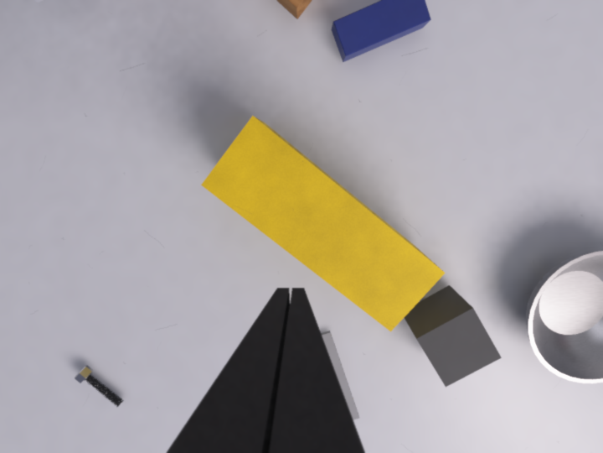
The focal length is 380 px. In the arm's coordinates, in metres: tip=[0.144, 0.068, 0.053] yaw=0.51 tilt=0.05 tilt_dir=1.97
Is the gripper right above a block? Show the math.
Block: pixel (322, 224)
Spot straight below the gripper: (296, 236)
Offset right in the picture ≈ 0.016 m
Offset up in the picture ≈ 0.008 m
Picture right, in the arm's axes = (cos(yaw), sin(yaw)) = (cos(0.51), sin(0.51)) = (0.873, 0.488)
Picture up, in the arm's axes = (-sin(yaw), cos(yaw)) = (-0.488, 0.873)
Move = offset right * picture right + offset up * picture up = 0.016 * (0.873, 0.488) + 0.008 * (-0.488, 0.873) = (0.010, 0.015) m
Target = tip + move = (0.144, 0.068) + (0.010, 0.015) = (0.154, 0.083) m
Distance to move = sqrt(0.010^2 + 0.015^2) = 0.018 m
Lined up (within 0.02 m)? 0.018 < 0.02, so yes
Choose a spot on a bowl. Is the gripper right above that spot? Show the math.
Bowl: pixel (569, 319)
Spot straight below the gripper: (296, 236)
Offset right in the picture ≈ 0.230 m
Offset up in the picture ≈ -0.090 m
Picture right, in the arm's axes = (cos(yaw), sin(yaw)) = (cos(0.51), sin(0.51)) = (0.873, 0.488)
Picture up, in the arm's axes = (-sin(yaw), cos(yaw)) = (-0.488, 0.873)
Move = offset right * picture right + offset up * picture up = 0.230 * (0.873, 0.488) + (-0.090) * (-0.488, 0.873) = (0.245, 0.034) m
Target = tip + move = (0.144, 0.068) + (0.245, 0.034) = (0.389, 0.102) m
Distance to move = sqrt(0.245^2 + 0.034^2) = 0.247 m
Lined up (within 0.02 m)? 0.247 >= 0.02, so no
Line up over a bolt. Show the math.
Bolt: pixel (98, 386)
Spot straight below the gripper: (296, 236)
Offset right in the picture ≈ -0.179 m
Offset up in the picture ≈ -0.148 m
Picture right, in the arm's axes = (cos(yaw), sin(yaw)) = (cos(0.51), sin(0.51)) = (0.873, 0.488)
Picture up, in the arm's axes = (-sin(yaw), cos(yaw)) = (-0.488, 0.873)
Move = offset right * picture right + offset up * picture up = -0.179 * (0.873, 0.488) + (-0.148) * (-0.488, 0.873) = (-0.084, -0.217) m
Target = tip + move = (0.144, 0.068) + (-0.084, -0.217) = (0.060, -0.149) m
Distance to move = sqrt((-0.084)^2 + (-0.217)^2) = 0.233 m
Lined up before moving (within 0.02 m)? 0.233 >= 0.02, so no
